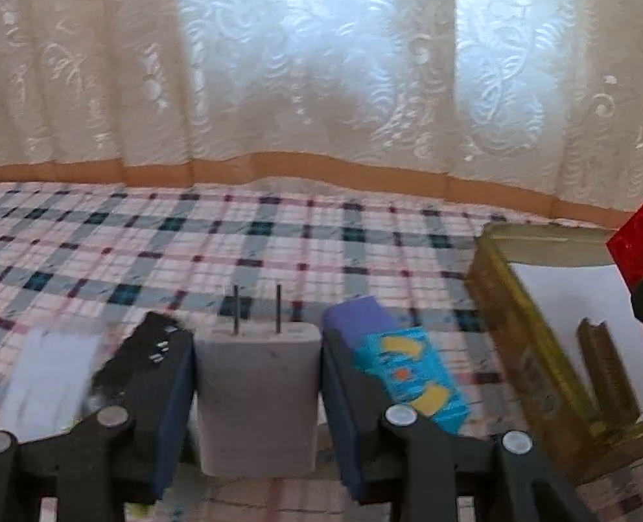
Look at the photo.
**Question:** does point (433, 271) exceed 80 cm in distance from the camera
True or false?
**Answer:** False

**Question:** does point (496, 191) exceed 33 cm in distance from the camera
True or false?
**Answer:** True

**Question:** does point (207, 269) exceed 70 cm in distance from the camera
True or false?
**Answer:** False

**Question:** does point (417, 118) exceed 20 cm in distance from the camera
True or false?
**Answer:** True

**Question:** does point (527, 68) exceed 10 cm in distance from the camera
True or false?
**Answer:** True

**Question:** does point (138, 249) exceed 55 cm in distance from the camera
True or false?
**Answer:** False

